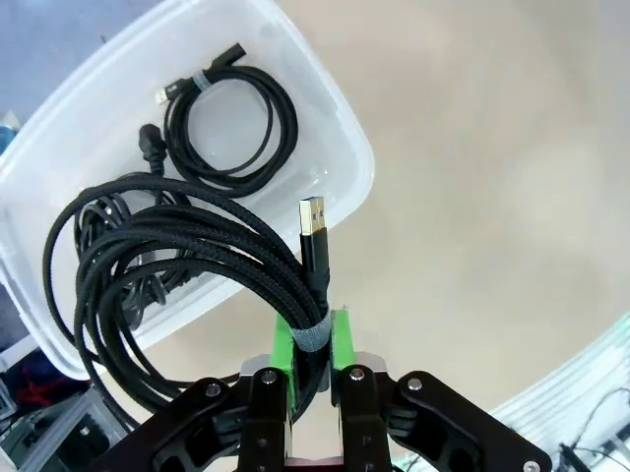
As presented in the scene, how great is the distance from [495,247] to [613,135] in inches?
9.90

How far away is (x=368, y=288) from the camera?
0.370m

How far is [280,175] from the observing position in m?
0.339

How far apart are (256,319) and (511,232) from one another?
300 mm

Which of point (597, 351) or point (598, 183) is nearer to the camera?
point (598, 183)

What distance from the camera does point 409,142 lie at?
344 mm

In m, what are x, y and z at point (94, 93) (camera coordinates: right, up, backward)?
(-0.184, 0.125, -0.241)

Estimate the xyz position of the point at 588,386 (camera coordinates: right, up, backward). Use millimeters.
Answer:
(613, -323, -582)

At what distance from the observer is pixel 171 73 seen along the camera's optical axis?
0.283 meters

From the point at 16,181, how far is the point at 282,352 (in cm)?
31.9

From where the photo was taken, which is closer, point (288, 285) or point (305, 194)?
point (288, 285)

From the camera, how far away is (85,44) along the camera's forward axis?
1.101 m

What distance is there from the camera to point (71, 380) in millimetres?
1195

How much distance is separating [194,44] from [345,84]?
0.151 m

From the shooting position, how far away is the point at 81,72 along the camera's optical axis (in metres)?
0.215

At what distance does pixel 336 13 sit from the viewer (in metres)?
0.317

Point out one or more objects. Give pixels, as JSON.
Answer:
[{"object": "coiled cable", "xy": [219, 258]}]

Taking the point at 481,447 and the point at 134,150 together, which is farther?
the point at 134,150
